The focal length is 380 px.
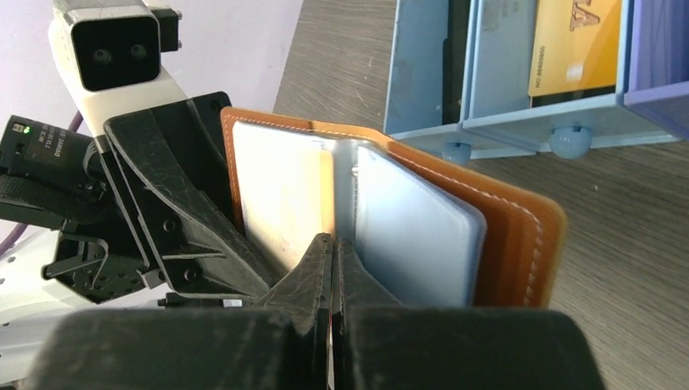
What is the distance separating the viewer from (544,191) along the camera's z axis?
0.800 feet

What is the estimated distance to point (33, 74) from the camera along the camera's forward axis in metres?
0.538

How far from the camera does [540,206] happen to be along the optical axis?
0.331 ft

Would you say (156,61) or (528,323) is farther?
(156,61)

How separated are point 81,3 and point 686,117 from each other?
27.5 centimetres

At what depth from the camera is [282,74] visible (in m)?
0.636

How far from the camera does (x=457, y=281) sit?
113 mm

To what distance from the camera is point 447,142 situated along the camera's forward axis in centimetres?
24.5

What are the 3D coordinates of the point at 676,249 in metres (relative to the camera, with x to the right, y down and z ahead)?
(0.162, 0.027, 0.186)

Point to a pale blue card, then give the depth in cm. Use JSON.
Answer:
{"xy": [415, 230], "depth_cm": 12.1}

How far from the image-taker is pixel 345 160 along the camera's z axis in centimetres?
12.8

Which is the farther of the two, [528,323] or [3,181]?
[3,181]

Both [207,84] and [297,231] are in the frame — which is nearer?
[297,231]

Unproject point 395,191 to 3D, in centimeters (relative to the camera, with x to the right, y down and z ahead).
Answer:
(1.6, -0.1, 12.3)

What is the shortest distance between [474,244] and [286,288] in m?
0.054

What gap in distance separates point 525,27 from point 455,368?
10.01 inches

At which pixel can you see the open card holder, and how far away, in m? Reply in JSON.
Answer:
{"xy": [517, 243], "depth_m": 0.105}

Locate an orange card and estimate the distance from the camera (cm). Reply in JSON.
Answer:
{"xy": [575, 39], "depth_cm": 21.5}

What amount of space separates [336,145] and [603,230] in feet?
0.577

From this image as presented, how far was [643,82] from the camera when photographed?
148 millimetres
